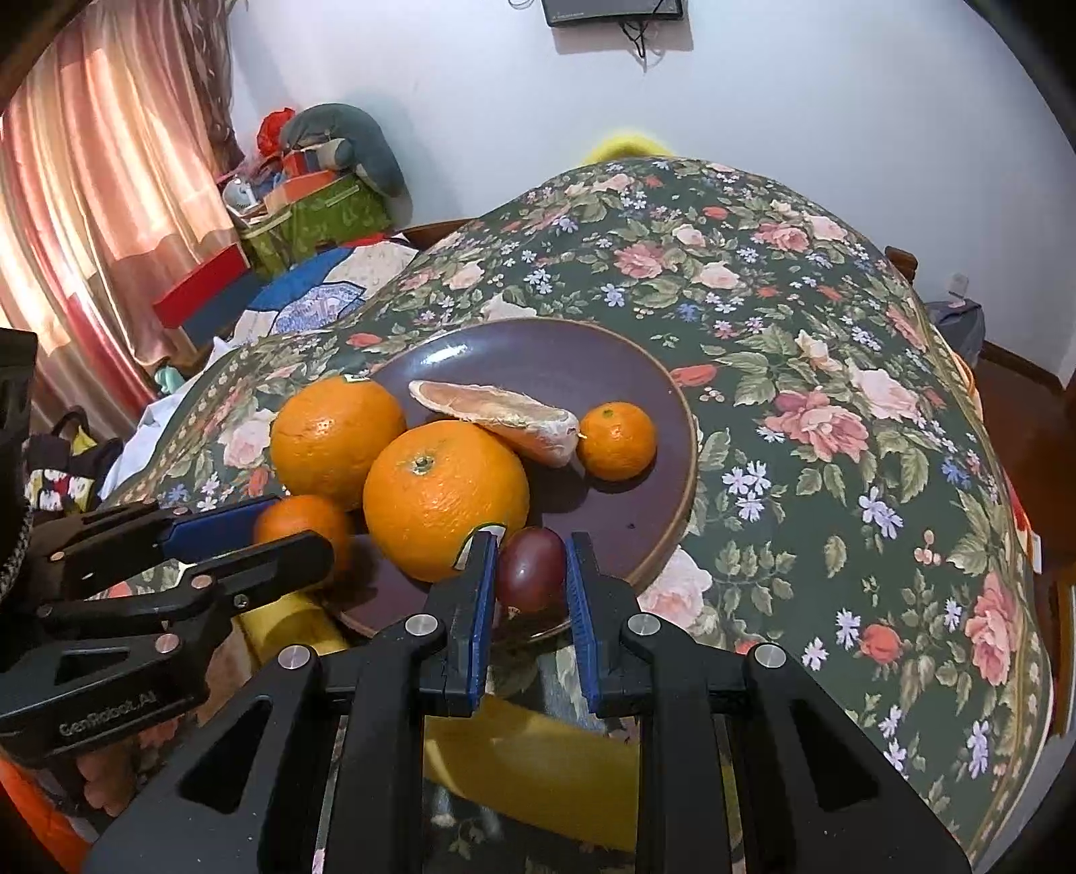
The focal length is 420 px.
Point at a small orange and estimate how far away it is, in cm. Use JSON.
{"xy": [618, 438], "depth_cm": 15.7}
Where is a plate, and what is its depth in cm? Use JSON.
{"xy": [573, 365], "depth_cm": 22.1}
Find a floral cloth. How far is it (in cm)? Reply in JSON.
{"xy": [853, 535], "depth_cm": 13.4}
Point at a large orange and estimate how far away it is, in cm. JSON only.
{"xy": [442, 481], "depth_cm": 13.3}
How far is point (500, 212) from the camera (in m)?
0.53
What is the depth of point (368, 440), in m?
0.16
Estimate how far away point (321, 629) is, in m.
0.13
